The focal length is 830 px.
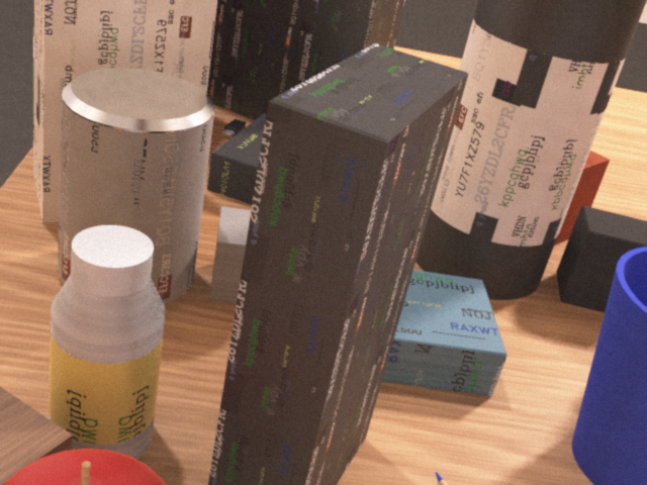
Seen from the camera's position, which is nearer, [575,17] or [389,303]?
[389,303]

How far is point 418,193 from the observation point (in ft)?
0.96

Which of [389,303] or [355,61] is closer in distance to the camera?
[355,61]

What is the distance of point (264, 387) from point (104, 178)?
0.520ft

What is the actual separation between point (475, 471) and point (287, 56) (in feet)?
1.25

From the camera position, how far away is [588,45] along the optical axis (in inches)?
17.01

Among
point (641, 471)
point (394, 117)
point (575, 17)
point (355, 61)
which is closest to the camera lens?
point (394, 117)

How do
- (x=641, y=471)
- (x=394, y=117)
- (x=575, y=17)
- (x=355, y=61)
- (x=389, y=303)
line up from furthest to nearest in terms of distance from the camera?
(x=575, y=17) > (x=641, y=471) > (x=389, y=303) > (x=355, y=61) > (x=394, y=117)

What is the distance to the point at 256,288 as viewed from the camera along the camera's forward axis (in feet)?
0.88

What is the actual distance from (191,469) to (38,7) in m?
0.27

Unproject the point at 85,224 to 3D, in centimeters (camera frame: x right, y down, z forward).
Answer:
(-11.8, -0.9, 40.9)

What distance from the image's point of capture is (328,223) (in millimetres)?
247

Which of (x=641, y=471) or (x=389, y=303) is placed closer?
(x=389, y=303)

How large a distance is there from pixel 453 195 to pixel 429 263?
5.1 centimetres

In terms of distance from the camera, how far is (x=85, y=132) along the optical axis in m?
0.39

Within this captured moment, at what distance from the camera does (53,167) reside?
0.48m

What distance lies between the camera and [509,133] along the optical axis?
0.46 meters

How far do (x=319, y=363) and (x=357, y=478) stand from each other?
0.379ft

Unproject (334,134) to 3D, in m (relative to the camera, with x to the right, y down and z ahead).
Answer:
(0.003, -0.031, 0.234)

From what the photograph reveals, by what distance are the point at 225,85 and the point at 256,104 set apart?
31 mm

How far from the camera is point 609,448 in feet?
1.23

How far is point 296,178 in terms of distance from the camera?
245 millimetres

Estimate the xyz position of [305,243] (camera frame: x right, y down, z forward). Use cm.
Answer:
(-0.5, 0.0, 25.3)
